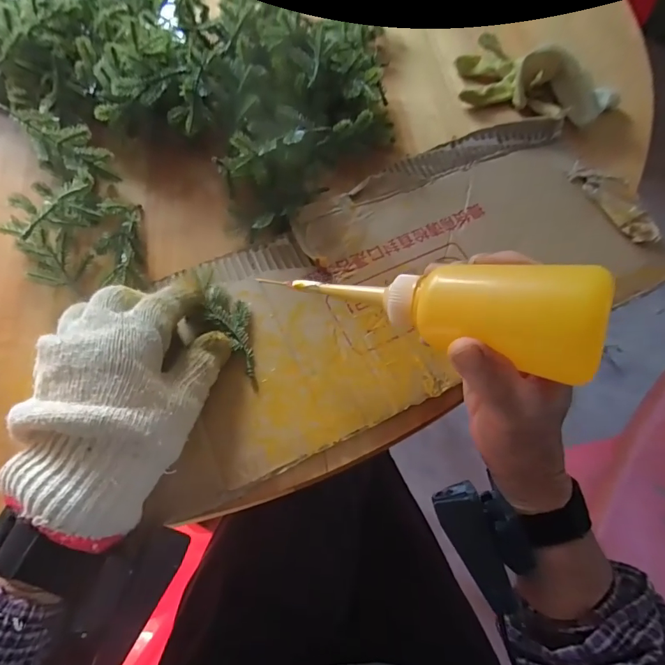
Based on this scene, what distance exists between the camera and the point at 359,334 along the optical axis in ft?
1.033

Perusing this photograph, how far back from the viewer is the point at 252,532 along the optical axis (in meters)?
0.372

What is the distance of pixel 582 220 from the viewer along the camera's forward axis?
1.185 feet

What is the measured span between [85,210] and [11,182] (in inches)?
4.19

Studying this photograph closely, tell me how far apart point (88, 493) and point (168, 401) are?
5.8 centimetres

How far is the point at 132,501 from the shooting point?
22.5 cm

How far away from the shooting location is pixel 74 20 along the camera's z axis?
382mm

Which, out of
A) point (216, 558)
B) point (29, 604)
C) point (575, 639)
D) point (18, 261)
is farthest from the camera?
point (216, 558)

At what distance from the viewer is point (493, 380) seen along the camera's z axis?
208 mm

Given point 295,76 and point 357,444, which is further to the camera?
point 295,76

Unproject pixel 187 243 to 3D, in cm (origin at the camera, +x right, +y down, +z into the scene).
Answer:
(-12.0, -7.4, 35.4)

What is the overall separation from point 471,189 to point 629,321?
3.731 ft

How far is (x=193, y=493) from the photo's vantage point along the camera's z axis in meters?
0.263

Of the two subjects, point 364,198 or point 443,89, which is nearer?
point 364,198

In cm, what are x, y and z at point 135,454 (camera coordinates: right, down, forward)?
(-10.2, 6.3, 22.2)

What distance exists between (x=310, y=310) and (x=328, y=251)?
5.4cm

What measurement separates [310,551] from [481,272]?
28.8 centimetres

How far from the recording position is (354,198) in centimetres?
36.3

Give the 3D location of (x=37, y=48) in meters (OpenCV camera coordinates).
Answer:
(-0.260, -0.251, 0.377)

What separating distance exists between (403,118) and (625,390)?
0.929 m

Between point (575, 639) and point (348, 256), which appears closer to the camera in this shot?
point (575, 639)

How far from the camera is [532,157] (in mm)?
393

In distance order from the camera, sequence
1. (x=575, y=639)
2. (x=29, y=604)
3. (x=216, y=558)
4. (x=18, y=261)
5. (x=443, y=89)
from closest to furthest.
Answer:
(x=29, y=604)
(x=575, y=639)
(x=18, y=261)
(x=216, y=558)
(x=443, y=89)
